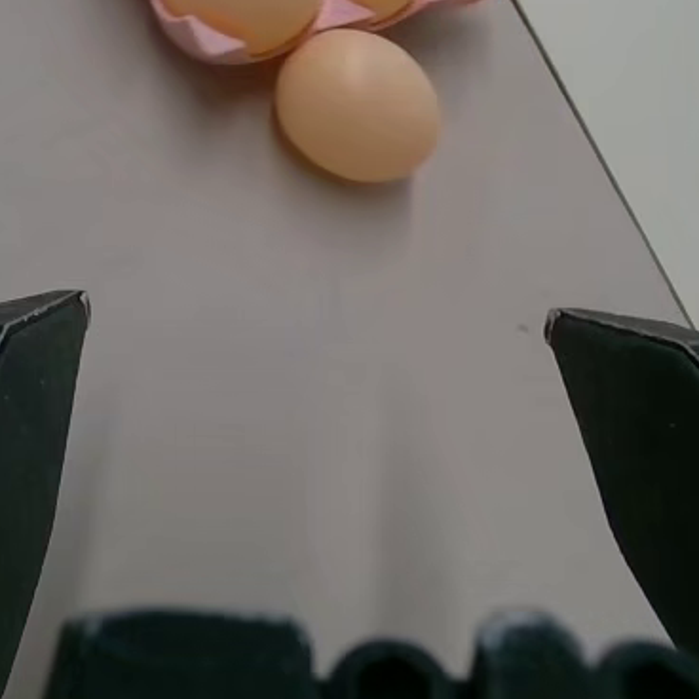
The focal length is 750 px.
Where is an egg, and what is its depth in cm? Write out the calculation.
Location: (358, 107)
Endpoints: (300, 49), (417, 166)
Size in the image = sqrt((417 - 300)^2 + (166 - 49)^2) = 165 px
Physical size ≈ 4.4 cm
Distance from the camera = focal length * physical size / size in the image = 750 * 4.4 / 165 = 20.0 cm
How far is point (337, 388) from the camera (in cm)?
18.6
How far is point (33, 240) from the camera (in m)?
0.172
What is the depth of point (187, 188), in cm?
19.6
